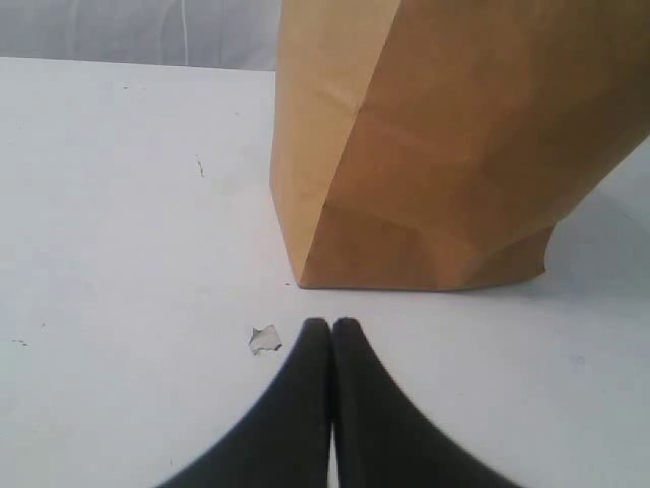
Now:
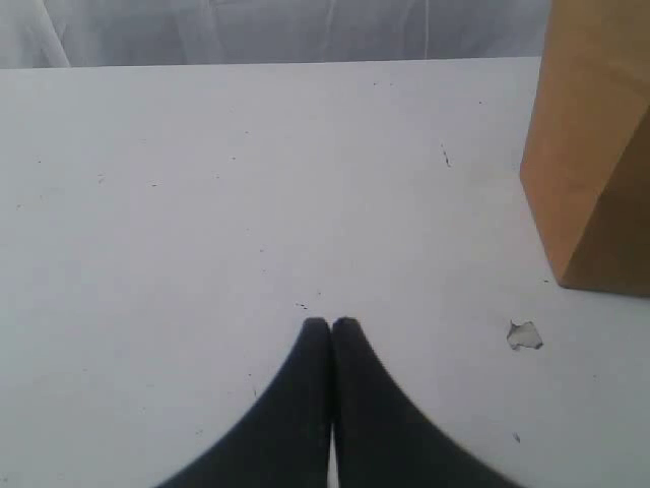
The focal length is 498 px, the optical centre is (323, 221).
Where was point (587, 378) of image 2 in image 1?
hidden
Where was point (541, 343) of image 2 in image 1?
[280, 344]
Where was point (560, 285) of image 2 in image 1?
[299, 286]
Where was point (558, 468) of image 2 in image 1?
hidden
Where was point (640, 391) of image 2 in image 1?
hidden
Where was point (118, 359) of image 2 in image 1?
out of view
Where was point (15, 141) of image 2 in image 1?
out of view
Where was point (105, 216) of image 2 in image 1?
out of view
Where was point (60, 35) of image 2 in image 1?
out of view
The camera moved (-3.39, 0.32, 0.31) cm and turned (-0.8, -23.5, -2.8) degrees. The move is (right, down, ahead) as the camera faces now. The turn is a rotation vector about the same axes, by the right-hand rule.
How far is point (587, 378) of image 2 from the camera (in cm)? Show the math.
Same point in image 1: hidden, so can't triangulate
Estimated depth ~ 29.7 cm
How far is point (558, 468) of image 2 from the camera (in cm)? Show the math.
Same point in image 1: hidden, so can't triangulate
Estimated depth ~ 25.4 cm
